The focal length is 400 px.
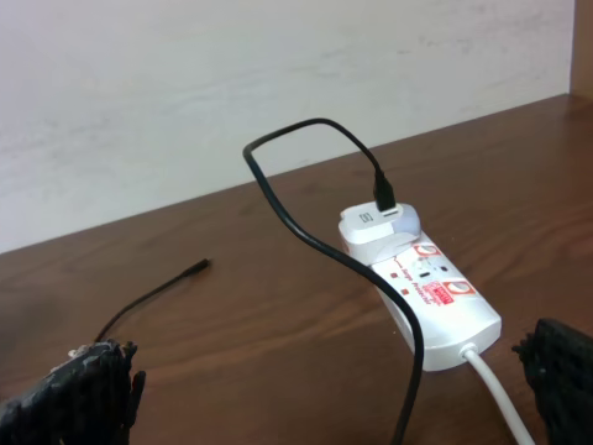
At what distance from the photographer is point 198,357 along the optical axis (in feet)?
1.106

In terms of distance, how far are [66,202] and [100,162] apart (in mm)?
83

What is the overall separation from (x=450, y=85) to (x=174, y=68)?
1.318ft

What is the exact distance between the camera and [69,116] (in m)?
0.545

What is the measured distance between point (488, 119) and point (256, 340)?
20.12 inches

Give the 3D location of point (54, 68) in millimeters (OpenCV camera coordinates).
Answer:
(-305, -195, 517)

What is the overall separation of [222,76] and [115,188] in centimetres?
22.9

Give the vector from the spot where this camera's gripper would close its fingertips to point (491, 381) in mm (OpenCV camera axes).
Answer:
(114, 62, 143)

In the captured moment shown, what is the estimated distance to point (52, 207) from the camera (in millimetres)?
598

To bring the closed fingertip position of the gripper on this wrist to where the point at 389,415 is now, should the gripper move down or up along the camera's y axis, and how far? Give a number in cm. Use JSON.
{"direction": "down", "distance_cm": 8.9}

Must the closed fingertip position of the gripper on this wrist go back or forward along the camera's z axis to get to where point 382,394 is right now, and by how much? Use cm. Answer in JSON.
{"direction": "forward", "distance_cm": 17.2}

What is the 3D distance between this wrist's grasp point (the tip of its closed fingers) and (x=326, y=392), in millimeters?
204

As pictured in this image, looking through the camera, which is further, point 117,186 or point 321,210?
point 117,186

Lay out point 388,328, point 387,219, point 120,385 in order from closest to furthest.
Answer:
point 120,385 → point 388,328 → point 387,219

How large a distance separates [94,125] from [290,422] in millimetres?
476

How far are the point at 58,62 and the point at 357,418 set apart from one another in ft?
1.766

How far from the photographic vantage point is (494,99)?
2.037 feet

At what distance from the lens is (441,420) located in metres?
0.242

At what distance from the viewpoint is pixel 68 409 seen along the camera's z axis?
3.09 inches

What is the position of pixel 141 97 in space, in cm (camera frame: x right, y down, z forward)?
(-20.8, -16.9, 54.7)

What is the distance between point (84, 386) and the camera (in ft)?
0.272

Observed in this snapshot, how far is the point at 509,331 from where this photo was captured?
282 millimetres

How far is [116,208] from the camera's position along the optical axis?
0.614 m

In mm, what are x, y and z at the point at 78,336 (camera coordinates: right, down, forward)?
(-212, 111, 398)

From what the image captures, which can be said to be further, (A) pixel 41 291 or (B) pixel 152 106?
(B) pixel 152 106

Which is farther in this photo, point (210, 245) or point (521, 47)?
point (521, 47)

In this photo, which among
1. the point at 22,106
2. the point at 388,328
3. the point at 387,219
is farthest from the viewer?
the point at 22,106
